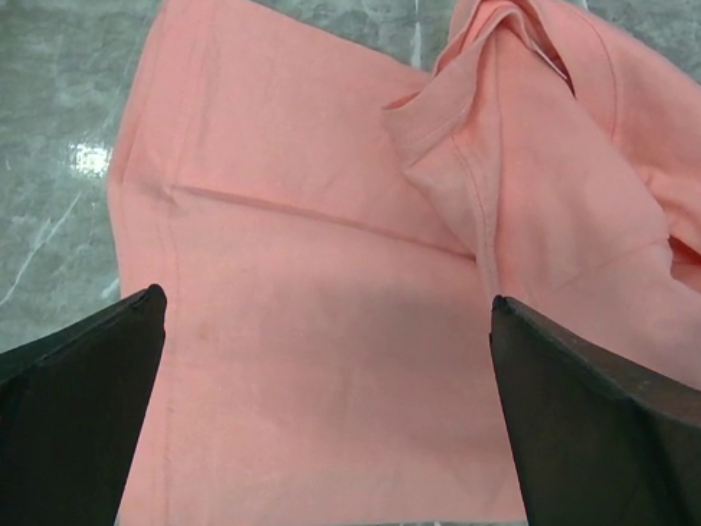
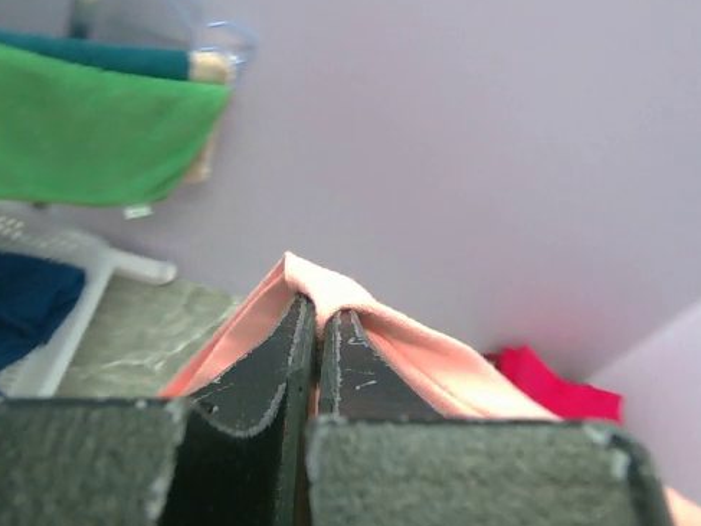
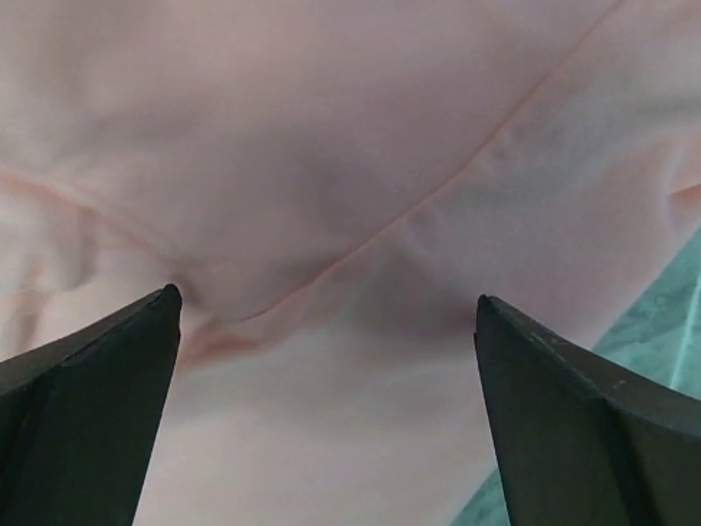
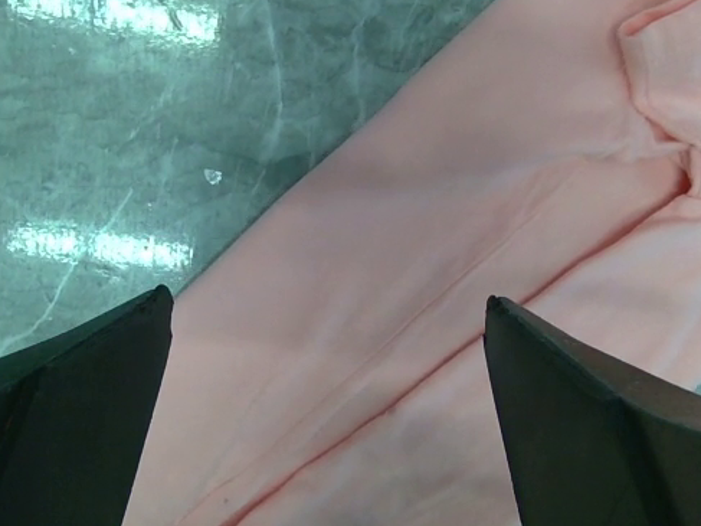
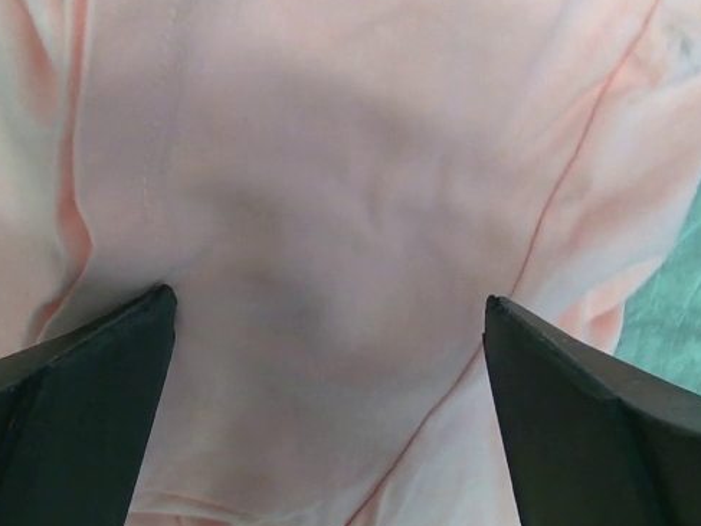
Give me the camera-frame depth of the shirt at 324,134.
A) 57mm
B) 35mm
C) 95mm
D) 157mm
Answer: D
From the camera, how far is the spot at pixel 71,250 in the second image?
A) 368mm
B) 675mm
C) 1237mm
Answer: B
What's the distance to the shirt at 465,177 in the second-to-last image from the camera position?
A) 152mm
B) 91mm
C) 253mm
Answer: C
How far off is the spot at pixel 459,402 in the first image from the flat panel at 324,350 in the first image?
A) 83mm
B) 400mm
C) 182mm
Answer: A
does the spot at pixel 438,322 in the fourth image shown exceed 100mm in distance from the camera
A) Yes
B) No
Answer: A
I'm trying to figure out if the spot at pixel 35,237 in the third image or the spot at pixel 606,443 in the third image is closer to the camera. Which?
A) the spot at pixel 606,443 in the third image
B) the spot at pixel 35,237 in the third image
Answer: A
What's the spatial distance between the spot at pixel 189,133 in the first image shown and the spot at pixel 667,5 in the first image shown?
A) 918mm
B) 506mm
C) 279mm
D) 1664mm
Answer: C
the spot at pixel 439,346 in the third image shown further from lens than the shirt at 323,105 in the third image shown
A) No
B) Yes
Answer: B
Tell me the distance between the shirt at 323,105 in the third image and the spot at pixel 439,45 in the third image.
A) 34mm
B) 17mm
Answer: A
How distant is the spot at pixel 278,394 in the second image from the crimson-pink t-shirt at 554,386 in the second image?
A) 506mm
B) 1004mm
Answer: B
